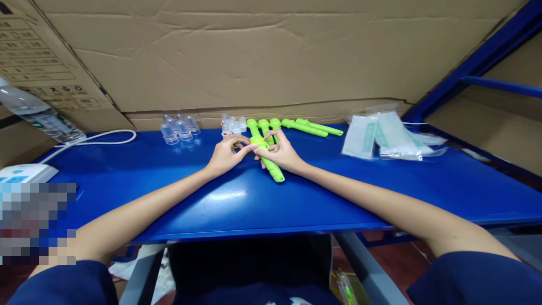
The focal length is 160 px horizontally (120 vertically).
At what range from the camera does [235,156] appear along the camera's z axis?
317 mm

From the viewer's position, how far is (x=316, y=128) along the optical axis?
1.666 feet

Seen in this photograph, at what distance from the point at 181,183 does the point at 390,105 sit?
67.0 centimetres

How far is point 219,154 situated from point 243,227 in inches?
6.92

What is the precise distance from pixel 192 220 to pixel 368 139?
19.81 inches

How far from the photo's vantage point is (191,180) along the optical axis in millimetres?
261

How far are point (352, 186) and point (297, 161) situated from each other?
0.353ft

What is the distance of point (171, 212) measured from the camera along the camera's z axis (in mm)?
243

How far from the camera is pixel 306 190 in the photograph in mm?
333

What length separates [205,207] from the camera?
0.268 metres

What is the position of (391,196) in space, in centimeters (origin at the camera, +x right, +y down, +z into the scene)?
(18.4, 9.1, 29.1)

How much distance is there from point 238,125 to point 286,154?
7.75 inches

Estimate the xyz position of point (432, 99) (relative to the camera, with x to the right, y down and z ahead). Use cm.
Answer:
(46.3, -20.5, 58.5)

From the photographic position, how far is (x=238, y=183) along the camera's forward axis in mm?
323

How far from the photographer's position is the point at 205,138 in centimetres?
49.8

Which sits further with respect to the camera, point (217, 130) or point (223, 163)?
point (217, 130)

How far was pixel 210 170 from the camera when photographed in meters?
0.289

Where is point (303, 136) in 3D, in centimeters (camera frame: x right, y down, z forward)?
(9.1, -6.4, 50.7)

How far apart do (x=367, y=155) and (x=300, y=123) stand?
203mm

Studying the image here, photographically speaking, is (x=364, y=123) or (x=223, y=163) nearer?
(x=223, y=163)
